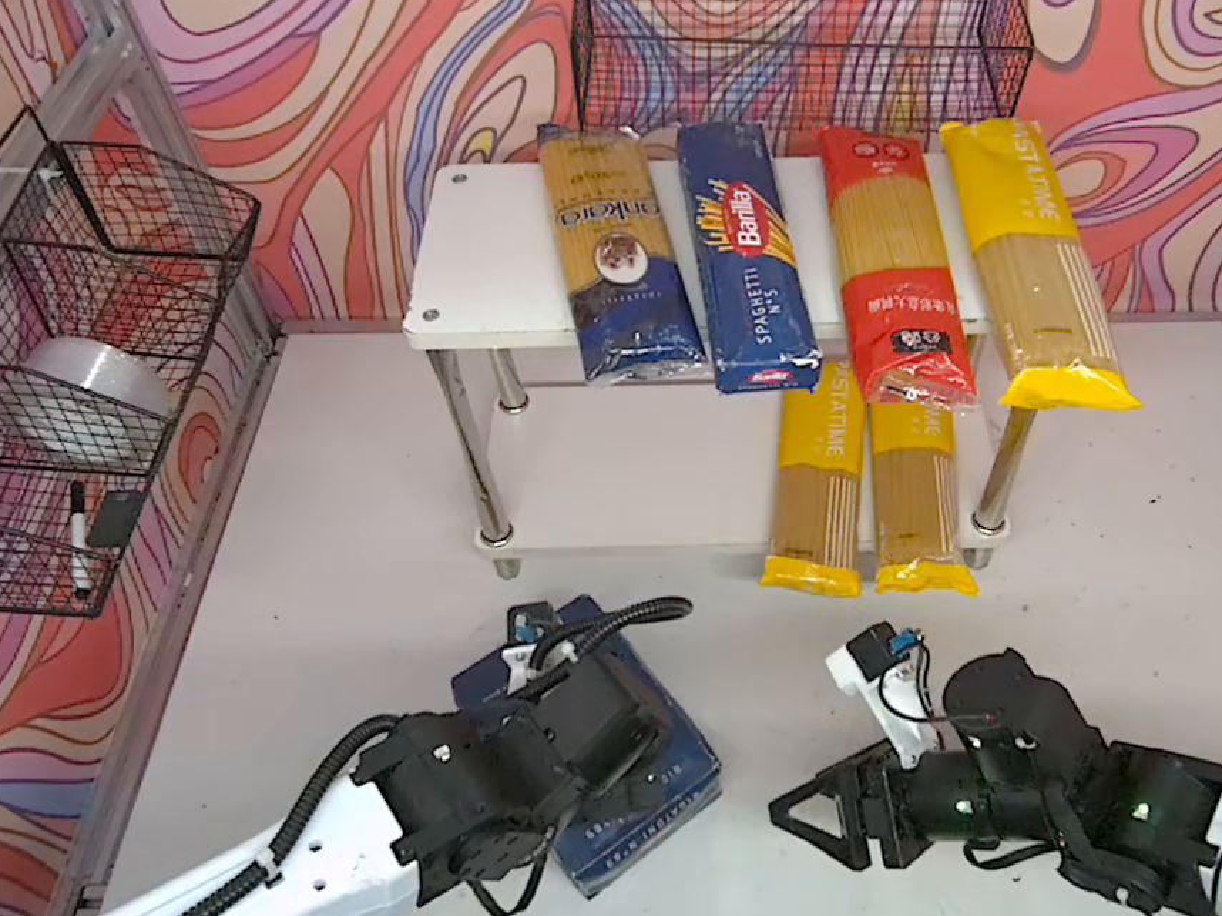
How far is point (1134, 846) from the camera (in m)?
0.573
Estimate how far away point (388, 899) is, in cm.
50.1
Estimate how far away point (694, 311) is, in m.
0.742
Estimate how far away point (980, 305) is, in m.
0.759
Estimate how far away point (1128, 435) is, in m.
1.139
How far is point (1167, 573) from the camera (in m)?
1.038
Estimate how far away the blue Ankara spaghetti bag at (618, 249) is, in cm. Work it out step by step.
True size ≈ 8.0 cm
Edge pixels: (566, 259), (671, 239)
Apparent size = √((671 - 566)² + (259 - 239)²) = 107 px
Focal length ≈ 1040 px
Distance from the camera = focal length · true size / apparent size = 1040 · 8.0 / 107 = 77.8 cm
